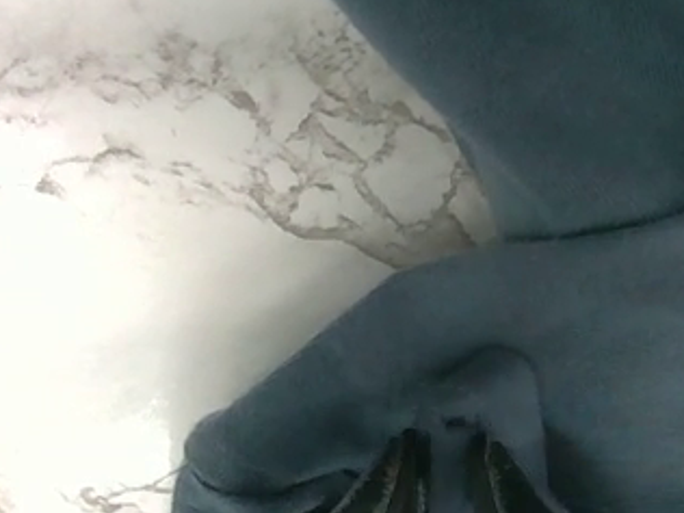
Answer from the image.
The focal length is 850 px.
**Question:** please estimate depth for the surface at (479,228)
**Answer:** Somewhere near 6.0 inches.

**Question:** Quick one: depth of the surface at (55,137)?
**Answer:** Roughly 5.4 inches.

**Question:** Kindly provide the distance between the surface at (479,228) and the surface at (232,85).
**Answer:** I get 1.9 inches.

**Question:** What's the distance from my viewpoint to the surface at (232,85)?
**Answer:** Approximately 5.4 inches.

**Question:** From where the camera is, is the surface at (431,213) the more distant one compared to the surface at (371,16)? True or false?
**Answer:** True

